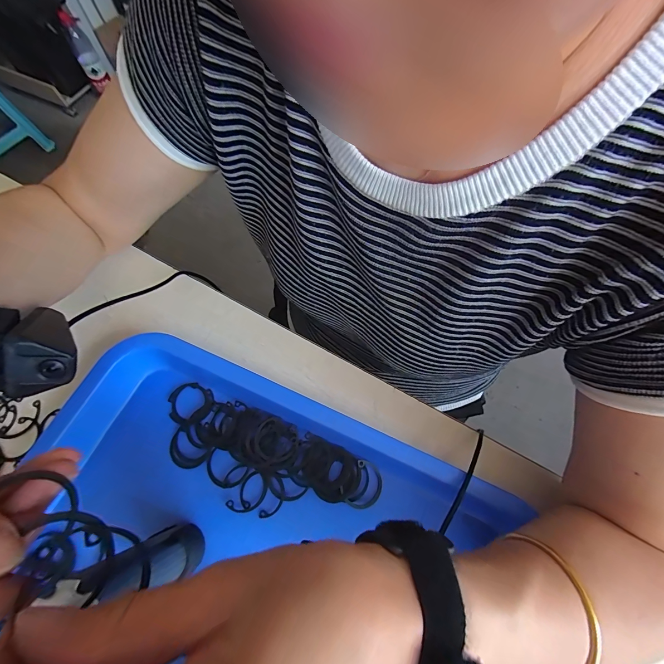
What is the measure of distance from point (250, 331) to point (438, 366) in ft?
0.59

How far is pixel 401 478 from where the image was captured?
0.26 metres

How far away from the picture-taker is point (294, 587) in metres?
0.10

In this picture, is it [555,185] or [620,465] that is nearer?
[555,185]

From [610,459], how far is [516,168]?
8.37 inches

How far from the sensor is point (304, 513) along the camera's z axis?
0.26 meters

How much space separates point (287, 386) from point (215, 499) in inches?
4.24

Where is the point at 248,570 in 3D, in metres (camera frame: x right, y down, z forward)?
(-0.028, 0.079, 0.106)

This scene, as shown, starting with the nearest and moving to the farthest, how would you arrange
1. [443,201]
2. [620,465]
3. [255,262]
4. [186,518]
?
[443,201], [620,465], [186,518], [255,262]

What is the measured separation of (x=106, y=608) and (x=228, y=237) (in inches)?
44.28

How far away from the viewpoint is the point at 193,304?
32.7 cm

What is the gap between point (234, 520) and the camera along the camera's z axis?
0.25 meters

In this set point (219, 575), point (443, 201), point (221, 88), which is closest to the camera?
point (219, 575)

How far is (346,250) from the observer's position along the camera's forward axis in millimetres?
233

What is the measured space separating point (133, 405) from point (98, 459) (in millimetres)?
49

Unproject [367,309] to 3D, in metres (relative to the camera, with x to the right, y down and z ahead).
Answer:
(0.028, -0.018, 0.256)

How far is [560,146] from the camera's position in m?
0.13

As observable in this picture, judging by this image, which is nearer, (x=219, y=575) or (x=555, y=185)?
(x=219, y=575)

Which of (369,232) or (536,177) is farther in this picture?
(369,232)

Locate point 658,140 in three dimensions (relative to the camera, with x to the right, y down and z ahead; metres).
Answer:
(0.127, -0.074, 0.124)

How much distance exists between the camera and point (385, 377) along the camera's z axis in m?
0.39

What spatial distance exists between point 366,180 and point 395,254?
0.157 feet

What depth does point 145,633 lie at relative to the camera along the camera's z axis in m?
0.09
